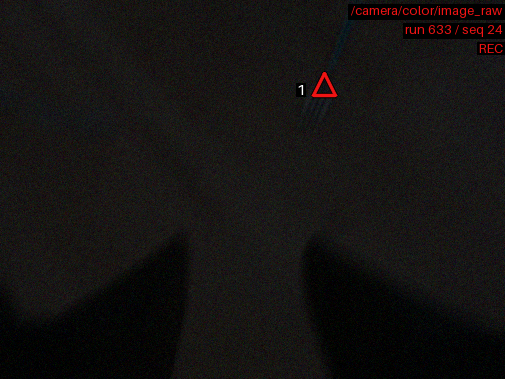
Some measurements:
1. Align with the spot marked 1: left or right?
right
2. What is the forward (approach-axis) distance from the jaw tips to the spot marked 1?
roughly 10.0 inches
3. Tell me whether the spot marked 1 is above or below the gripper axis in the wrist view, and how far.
1.5 inches up
